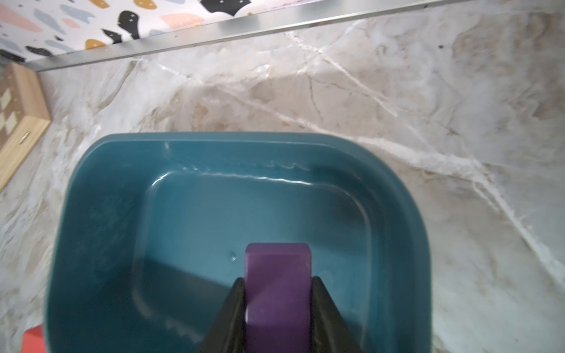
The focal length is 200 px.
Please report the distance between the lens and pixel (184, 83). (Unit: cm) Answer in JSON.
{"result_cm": 22.3}
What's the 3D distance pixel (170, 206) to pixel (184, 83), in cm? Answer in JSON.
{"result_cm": 12.9}
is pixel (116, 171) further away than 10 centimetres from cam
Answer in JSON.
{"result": true}
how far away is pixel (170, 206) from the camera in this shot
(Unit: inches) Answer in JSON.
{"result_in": 7.6}
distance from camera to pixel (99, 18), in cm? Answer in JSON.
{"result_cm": 26.6}
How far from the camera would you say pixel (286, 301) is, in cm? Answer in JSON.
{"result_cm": 7.9}
